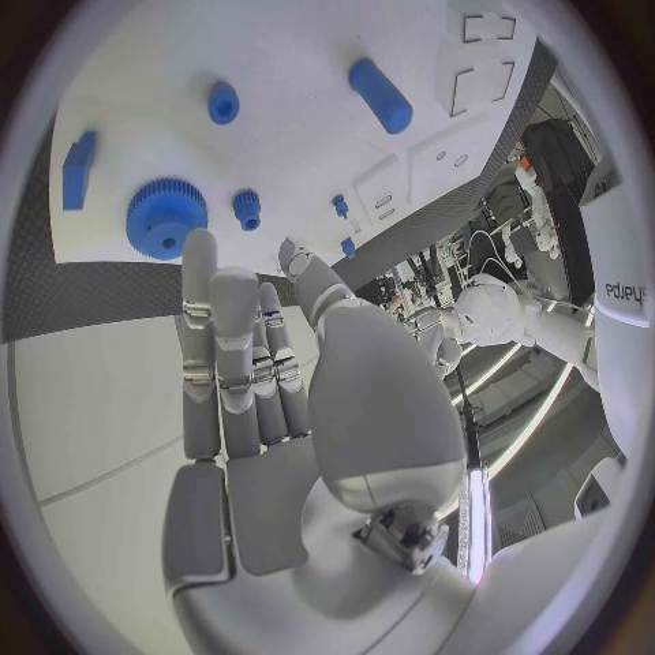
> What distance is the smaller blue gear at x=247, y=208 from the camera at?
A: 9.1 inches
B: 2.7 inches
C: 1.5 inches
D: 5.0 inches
D
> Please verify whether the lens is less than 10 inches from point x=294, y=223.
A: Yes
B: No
A
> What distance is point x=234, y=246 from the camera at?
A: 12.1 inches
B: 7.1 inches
B
